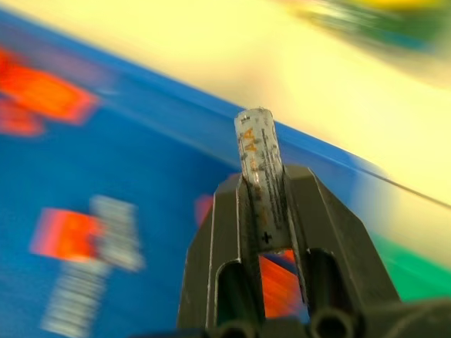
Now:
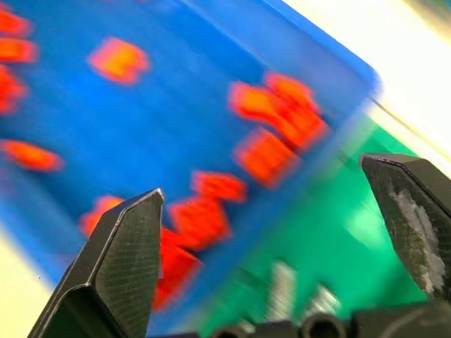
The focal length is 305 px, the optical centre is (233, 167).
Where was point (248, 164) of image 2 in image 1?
hidden
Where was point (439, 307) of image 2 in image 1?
on the gripper
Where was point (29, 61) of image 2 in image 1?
out of view
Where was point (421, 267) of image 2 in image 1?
on the gripper
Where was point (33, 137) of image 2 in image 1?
out of view
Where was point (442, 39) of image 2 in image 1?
[369, 51]
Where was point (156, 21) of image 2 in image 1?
[50, 126]
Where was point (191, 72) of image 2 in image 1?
[108, 176]
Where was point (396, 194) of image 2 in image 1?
on the gripper
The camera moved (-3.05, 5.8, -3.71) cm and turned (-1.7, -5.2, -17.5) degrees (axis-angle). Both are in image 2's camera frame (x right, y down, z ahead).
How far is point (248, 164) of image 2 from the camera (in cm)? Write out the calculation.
Same point in image 1: hidden, so can't triangulate
Estimated depth ~ 23.5 cm
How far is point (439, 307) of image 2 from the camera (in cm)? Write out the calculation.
Same point in image 1: it moves with the camera, so can't triangulate
Estimated depth ~ 4.5 cm
